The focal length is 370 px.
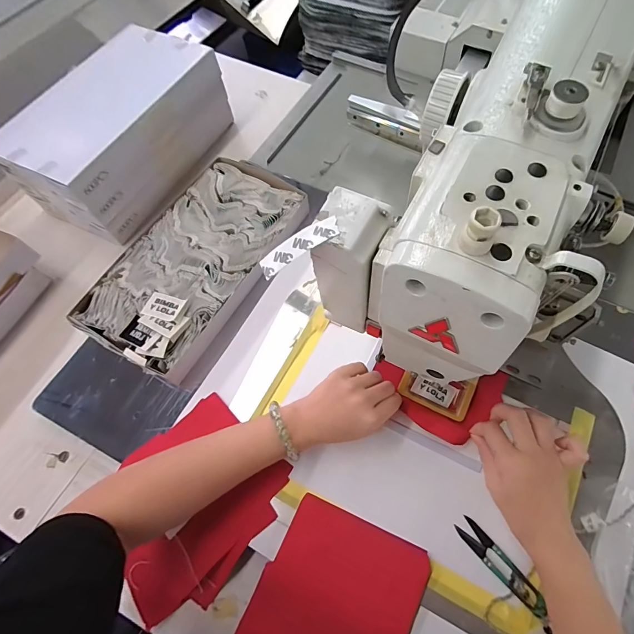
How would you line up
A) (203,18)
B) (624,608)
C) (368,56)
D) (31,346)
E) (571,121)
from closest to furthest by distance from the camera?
(571,121), (624,608), (31,346), (368,56), (203,18)

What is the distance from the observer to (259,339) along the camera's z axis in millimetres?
489

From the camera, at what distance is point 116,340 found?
1.529 ft

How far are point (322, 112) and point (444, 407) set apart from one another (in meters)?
0.57

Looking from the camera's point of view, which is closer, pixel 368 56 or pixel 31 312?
pixel 31 312

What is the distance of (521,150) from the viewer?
0.24 metres

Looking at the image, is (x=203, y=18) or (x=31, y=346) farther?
(x=203, y=18)

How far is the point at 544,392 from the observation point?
1.334 ft

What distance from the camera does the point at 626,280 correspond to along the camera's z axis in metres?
0.47

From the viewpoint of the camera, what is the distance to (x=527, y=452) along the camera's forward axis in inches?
12.41

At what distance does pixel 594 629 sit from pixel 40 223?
2.803ft

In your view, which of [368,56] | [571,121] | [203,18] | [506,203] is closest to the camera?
[506,203]

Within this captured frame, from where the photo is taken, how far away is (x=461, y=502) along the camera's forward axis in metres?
0.37

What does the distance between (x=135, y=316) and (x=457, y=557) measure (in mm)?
453

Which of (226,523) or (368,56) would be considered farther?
(368,56)

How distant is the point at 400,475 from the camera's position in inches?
15.56

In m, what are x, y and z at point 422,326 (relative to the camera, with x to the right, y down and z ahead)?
(0.075, 0.007, 0.252)

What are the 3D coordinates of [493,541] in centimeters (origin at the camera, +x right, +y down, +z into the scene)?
(18.5, 23.3, 35.4)

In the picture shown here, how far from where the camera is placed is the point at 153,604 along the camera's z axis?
38.6 centimetres

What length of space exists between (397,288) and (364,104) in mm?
456

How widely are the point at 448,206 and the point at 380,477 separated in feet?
0.99

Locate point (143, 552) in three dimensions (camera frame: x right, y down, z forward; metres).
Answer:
(-0.184, 0.255, 0.409)

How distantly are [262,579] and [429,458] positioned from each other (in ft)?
0.70
